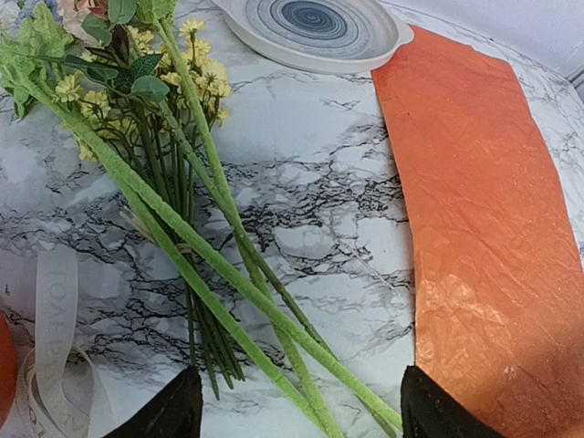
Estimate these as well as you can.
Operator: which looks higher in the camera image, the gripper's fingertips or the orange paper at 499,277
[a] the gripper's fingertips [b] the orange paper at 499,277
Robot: [b] the orange paper at 499,277
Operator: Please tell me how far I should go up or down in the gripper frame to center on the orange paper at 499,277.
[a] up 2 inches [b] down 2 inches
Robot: [b] down 2 inches
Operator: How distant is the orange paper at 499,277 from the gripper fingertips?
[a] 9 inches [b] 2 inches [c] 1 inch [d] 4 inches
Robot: [a] 9 inches
